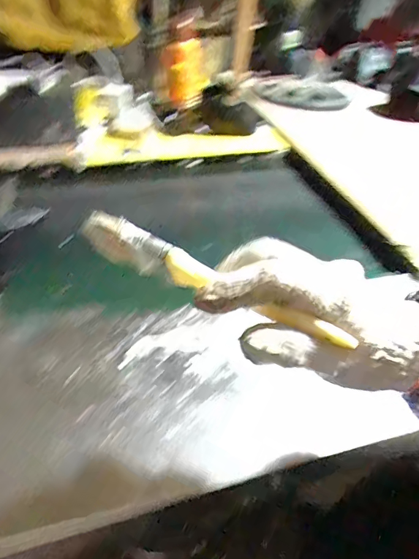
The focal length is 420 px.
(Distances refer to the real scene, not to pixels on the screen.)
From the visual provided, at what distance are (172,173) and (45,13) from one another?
1.70 m

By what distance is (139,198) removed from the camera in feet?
2.50

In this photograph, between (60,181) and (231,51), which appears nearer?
(60,181)

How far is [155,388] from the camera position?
0.41m

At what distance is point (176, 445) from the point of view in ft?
1.17

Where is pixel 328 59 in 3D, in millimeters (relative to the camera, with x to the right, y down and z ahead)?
(414, -770, 1452)

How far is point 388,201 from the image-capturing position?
139.6 centimetres

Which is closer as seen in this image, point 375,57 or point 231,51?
point 231,51

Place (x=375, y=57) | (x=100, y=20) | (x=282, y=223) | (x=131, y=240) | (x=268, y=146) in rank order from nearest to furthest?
1. (x=131, y=240)
2. (x=282, y=223)
3. (x=268, y=146)
4. (x=375, y=57)
5. (x=100, y=20)

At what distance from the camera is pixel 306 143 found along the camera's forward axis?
50.45 inches

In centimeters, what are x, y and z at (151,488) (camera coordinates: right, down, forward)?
(-4.6, 16.7, 33.1)

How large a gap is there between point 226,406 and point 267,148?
724mm

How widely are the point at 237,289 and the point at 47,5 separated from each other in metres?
2.25

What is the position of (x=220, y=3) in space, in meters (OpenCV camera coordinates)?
(0.029, -0.707, 1.066)

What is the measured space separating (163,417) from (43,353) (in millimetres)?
157

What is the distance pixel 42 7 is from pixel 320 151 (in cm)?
156.0

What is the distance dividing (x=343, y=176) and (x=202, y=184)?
64.4 cm

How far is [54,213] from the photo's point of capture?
74.2 centimetres

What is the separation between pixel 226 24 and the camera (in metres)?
1.09

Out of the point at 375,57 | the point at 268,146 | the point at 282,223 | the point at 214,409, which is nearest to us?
the point at 214,409

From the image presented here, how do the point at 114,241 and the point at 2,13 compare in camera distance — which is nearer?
the point at 114,241

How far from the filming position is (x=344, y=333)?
23.3cm

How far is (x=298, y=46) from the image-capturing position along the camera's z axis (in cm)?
146.5
